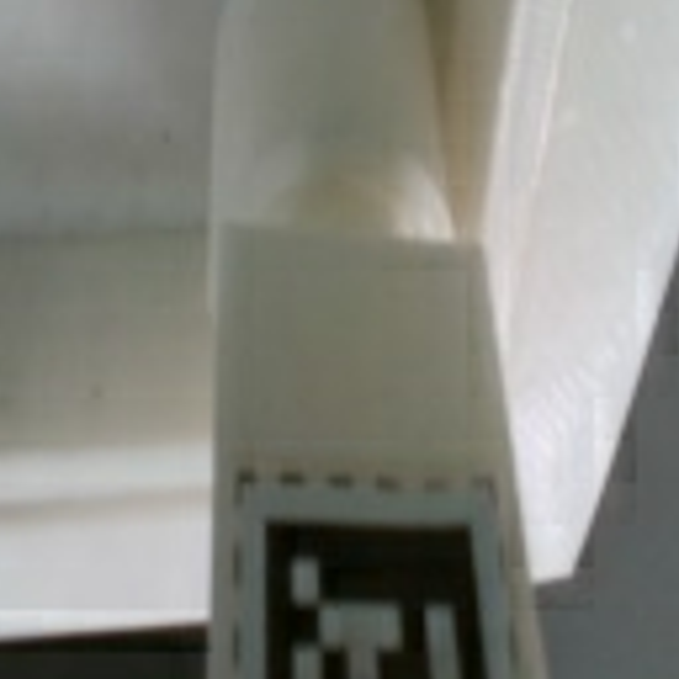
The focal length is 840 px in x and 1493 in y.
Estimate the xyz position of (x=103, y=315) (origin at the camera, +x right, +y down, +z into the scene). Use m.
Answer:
(-0.038, -0.002, 0.134)

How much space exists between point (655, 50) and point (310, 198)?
41 mm

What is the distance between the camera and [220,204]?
0.360 ft

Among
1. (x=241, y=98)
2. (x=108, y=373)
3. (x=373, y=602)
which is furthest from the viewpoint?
(x=108, y=373)

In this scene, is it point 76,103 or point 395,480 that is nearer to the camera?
point 395,480

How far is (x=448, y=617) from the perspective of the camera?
79 mm

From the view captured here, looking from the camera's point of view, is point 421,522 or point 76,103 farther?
point 76,103

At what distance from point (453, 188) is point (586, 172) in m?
0.022

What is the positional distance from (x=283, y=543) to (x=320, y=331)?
0.016m

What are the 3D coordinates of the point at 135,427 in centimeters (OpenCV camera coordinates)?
(-3.1, 0.8, 12.7)

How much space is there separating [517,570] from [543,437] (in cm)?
5.1

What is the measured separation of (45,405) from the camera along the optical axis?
128mm

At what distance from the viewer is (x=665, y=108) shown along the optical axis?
0.335 feet

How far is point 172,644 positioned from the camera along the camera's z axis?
0.212 metres

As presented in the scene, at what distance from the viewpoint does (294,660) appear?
76 mm

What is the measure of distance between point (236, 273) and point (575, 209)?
0.148ft

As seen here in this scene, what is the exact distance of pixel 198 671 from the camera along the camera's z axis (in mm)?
219

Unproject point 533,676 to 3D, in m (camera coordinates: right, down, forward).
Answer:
(0.018, 0.018, 0.078)

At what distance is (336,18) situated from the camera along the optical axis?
0.108 metres

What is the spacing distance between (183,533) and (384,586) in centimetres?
6.3

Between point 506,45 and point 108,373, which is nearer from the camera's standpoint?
point 506,45

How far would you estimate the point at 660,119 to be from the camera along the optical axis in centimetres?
10.3

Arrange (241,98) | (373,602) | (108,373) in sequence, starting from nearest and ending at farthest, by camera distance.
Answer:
1. (373,602)
2. (241,98)
3. (108,373)
